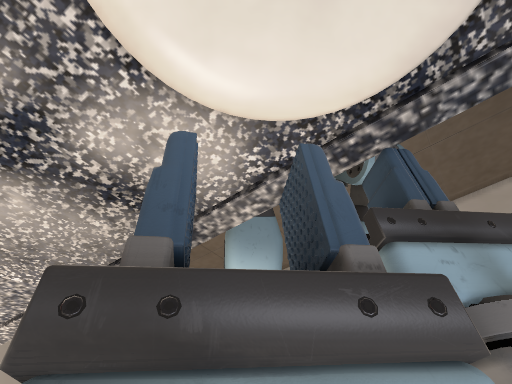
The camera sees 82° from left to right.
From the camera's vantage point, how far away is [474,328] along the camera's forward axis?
0.221ft

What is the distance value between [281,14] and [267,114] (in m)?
0.05

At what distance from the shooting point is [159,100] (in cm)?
18.0

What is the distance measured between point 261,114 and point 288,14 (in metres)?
0.05

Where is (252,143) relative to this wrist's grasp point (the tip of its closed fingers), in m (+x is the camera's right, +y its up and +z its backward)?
(0.003, 0.025, -0.076)

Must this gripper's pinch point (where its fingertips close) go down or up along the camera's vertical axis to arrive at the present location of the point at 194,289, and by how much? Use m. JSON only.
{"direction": "down", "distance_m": 0.029}

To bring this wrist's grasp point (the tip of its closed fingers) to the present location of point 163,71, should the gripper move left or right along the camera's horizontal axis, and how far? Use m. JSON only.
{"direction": "left", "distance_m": 0.042}

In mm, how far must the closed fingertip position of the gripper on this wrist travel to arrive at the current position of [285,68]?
64

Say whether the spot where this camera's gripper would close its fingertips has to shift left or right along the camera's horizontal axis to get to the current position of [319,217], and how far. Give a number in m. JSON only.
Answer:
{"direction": "right", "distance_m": 0.026}

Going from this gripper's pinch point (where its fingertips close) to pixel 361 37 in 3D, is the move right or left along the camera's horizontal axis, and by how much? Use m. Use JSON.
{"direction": "right", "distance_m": 0.058}

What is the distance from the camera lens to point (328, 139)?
0.687ft

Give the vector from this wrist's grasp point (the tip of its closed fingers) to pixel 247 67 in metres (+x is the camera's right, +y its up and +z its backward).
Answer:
(0.001, 0.055, -0.022)

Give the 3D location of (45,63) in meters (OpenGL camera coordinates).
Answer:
(-0.113, 0.069, -0.160)

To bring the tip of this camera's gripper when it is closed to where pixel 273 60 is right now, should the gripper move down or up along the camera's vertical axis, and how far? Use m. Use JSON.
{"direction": "up", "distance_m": 0.058}

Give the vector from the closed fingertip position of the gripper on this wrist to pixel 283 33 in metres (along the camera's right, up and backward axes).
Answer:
(0.019, 0.067, -0.012)

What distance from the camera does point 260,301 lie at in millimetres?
63

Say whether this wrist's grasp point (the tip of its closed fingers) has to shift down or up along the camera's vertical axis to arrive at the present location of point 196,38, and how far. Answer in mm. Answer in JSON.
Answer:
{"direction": "up", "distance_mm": 64}

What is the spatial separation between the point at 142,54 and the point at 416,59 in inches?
5.59

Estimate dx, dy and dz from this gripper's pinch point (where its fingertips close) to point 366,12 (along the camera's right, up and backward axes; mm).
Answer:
(57, 75, -8)

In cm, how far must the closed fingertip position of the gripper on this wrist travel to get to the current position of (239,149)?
8.2
